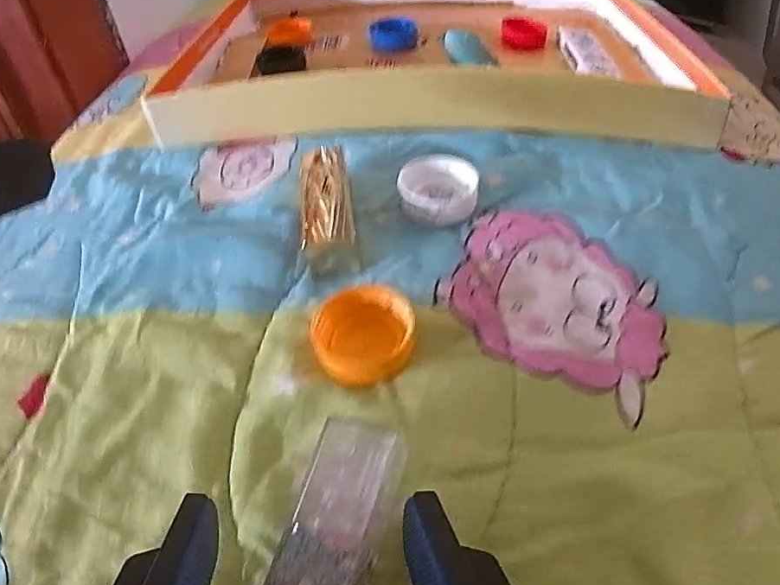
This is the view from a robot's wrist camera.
### If a crop mistakenly cut the part of the cartoon-print cloth at (673, 387) out of the photo, which half was kept, right or left?
Left

### Is it false that the cartoon-print cloth at (673, 387) sits left of the photo's centre?
Yes

